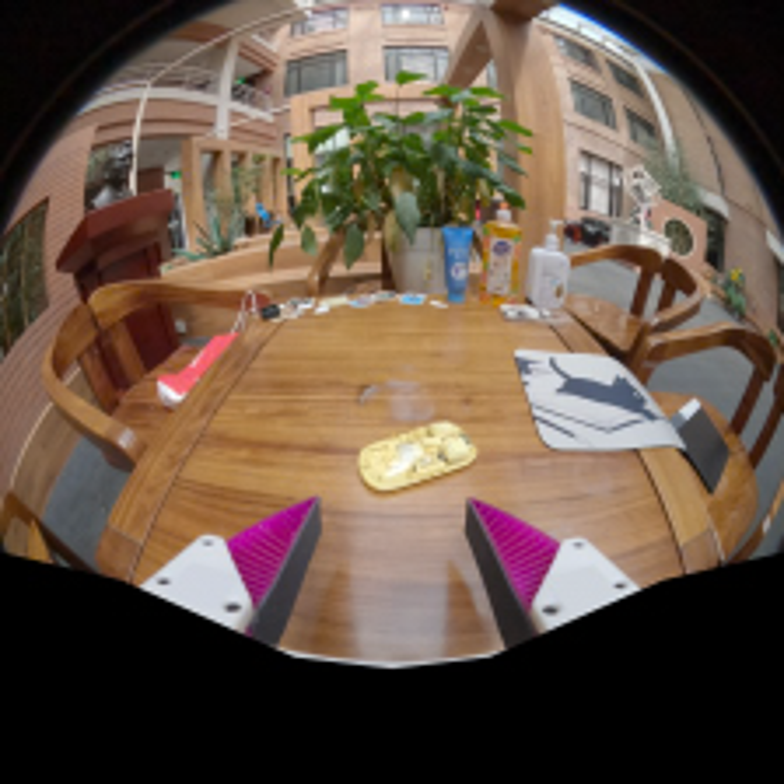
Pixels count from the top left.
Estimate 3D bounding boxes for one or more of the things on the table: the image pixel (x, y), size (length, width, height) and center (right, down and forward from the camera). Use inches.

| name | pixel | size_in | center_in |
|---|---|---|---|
| yellow tray | [439, 449] | [4.0, 2.0, 0.7] | [0.9, 2.3, 10.9] |

